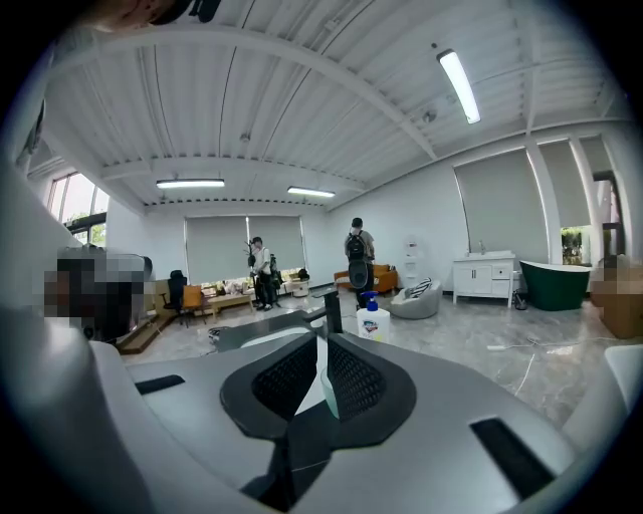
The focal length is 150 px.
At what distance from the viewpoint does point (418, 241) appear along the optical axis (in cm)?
296.8

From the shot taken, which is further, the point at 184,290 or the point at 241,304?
the point at 241,304

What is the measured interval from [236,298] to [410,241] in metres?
3.875

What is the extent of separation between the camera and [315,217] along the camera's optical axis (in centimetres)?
514.0

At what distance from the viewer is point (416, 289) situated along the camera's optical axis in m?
2.239

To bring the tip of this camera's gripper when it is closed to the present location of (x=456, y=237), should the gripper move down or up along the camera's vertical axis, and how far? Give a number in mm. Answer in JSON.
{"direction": "up", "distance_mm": 485}

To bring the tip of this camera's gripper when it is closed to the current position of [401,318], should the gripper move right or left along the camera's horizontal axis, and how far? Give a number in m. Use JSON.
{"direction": "right", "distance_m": 1.188}

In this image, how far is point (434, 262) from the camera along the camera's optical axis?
8.909 feet

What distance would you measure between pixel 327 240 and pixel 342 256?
0.832 metres

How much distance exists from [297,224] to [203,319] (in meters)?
3.772

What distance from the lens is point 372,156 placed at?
2.505 m

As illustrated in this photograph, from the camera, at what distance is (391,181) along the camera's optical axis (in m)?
3.276

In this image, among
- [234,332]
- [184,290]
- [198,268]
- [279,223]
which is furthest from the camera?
[279,223]

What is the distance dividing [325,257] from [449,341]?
14.454 feet

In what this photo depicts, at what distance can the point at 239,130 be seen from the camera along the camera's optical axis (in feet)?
4.895

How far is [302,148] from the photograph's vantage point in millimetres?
2155

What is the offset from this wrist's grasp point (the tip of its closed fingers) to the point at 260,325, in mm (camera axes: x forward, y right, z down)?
(602, -311, 286)

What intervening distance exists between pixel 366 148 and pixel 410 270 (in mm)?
2520

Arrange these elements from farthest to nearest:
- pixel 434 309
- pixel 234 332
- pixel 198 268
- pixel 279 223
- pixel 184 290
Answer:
pixel 279 223 → pixel 198 268 → pixel 184 290 → pixel 434 309 → pixel 234 332

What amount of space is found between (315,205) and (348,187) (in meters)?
1.883

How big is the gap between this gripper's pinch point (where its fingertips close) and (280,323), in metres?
0.704

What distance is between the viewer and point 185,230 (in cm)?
309.6

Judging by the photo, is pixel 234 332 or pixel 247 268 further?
pixel 247 268

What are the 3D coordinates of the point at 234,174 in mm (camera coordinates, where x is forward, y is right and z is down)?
(2500, -1736, -1694)

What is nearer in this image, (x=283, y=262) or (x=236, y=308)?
(x=236, y=308)

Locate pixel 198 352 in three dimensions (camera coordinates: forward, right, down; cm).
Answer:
(150.5, -168.0, 126.0)

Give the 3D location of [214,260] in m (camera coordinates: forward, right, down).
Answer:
(3.569, -2.913, 0.016)
